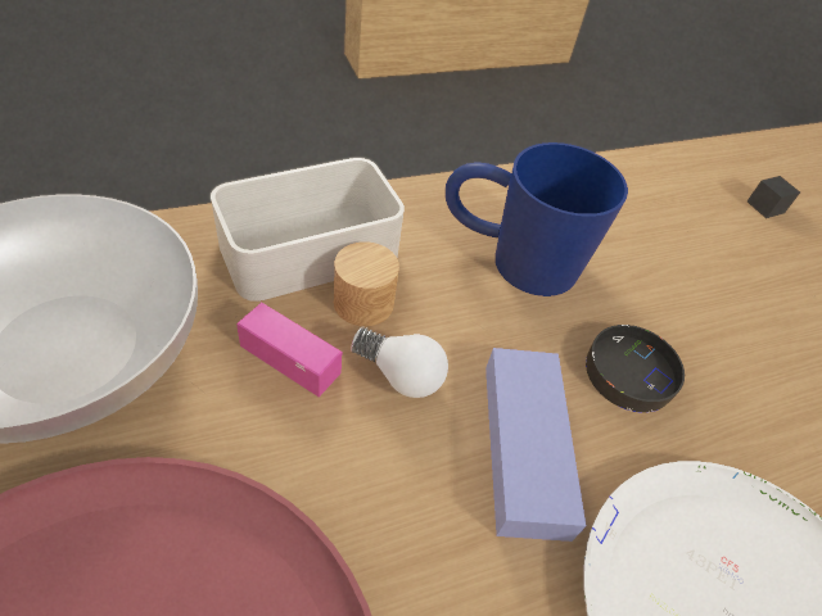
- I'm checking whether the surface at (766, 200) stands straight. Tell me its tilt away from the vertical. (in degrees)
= 0
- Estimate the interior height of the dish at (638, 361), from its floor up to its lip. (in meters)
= 0.01
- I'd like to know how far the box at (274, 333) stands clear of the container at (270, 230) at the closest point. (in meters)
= 0.02
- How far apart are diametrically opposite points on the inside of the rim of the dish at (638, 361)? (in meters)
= 0.05
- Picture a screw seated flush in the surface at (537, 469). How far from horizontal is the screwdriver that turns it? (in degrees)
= 90
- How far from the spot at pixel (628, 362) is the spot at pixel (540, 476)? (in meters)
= 0.12
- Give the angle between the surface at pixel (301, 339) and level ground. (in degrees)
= 0
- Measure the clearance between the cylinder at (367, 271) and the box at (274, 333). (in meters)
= 0.03
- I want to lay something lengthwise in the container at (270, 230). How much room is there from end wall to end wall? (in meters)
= 0.11
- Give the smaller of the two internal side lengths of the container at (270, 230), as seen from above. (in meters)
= 0.06
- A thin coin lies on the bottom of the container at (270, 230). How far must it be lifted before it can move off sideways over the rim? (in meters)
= 0.04
